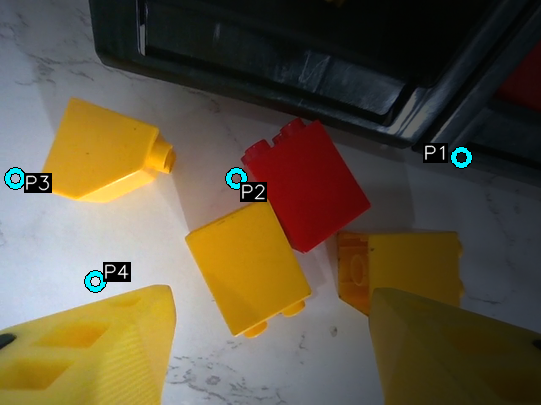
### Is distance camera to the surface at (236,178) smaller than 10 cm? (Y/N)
N

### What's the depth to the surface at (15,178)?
About 13 cm.

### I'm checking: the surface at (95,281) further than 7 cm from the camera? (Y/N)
Y

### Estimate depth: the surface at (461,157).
13 cm from the camera.

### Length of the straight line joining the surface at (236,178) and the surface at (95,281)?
I'd say 7 cm.

